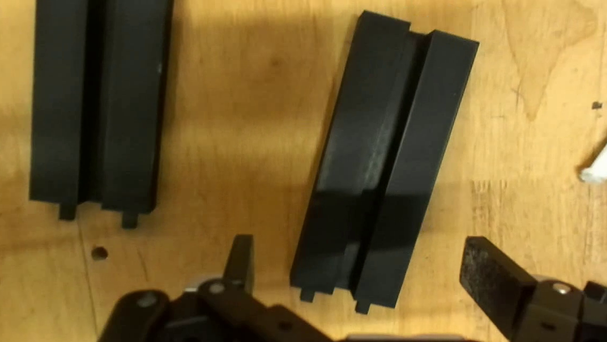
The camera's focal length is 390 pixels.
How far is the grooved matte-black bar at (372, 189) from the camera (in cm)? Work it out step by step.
Real size: about 14.9 cm
Endpoints: (345, 288), (417, 33)
Size in pixels = sqrt((417 - 345)^2 + (288 - 33)^2) = 265 px
Distance from the camera = focal length * real size / size in pixels = 390 * 14.9 / 265 = 21.9 cm
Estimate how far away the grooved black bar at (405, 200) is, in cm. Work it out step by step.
Real size: about 15.3 cm
Endpoints: (376, 303), (454, 35)
Size in pixels = sqrt((454 - 376)^2 + (303 - 35)^2) = 279 px
Distance from the camera = focal length * real size / size in pixels = 390 * 15.3 / 279 = 21.4 cm
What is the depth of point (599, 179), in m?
0.231
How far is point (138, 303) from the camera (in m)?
0.102
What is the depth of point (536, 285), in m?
0.119
